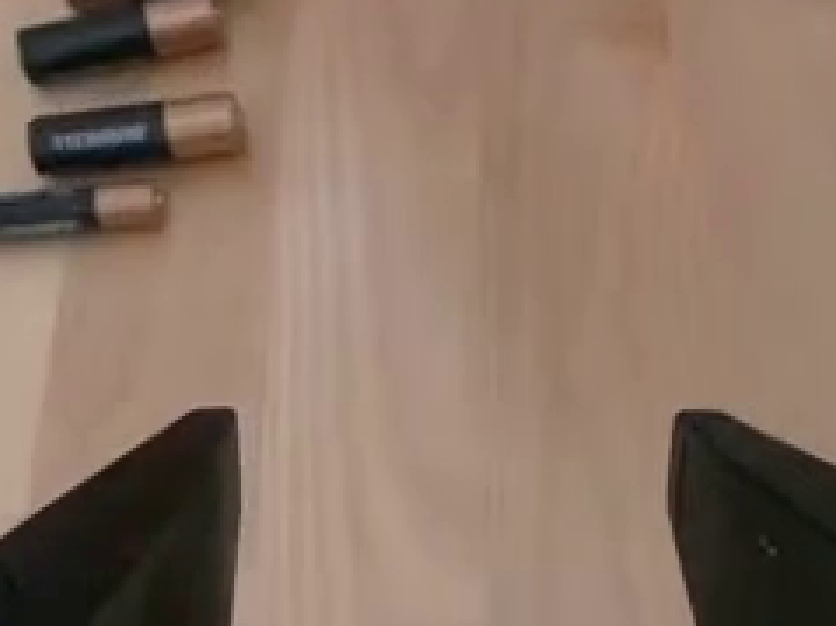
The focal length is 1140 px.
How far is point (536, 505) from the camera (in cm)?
23.0
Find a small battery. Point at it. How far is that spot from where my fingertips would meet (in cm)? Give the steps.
Where the fingertips would meet: at (482, 459), depth ≈ 11.0 cm
Small battery: at (152, 131), depth ≈ 26.7 cm
Ahead = object depth - fingertip depth = 26.7 - 11.0 = 15.7 cm
Right of the fingertips ≈ -6.3 cm
Down from the fingertips ≈ -5.0 cm
Total distance = √(ahead² + right² + down²) = √(15.7² + (-6.3)² + (-5.0)²) = 17.6 cm
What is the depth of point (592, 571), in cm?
22.3
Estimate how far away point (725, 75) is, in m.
0.276
